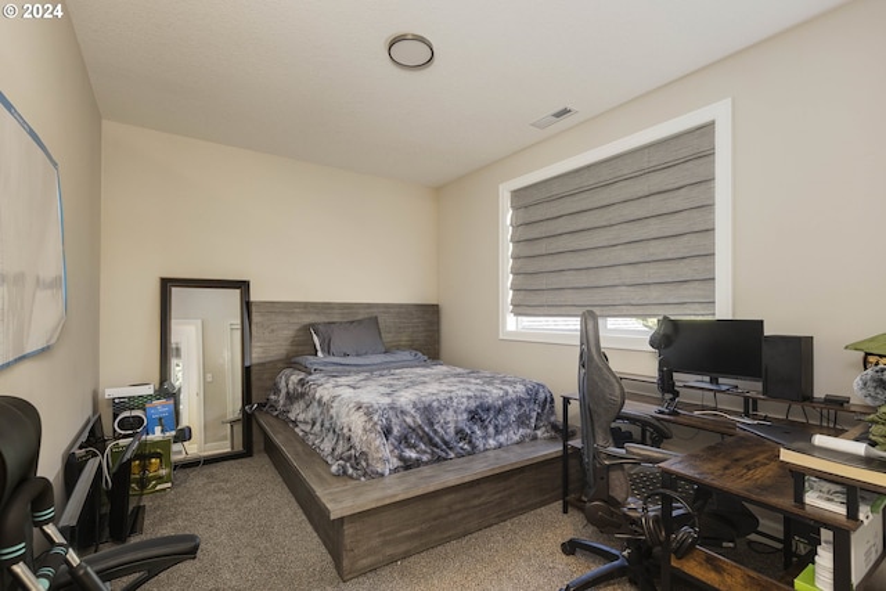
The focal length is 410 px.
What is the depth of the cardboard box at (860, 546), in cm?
126.7
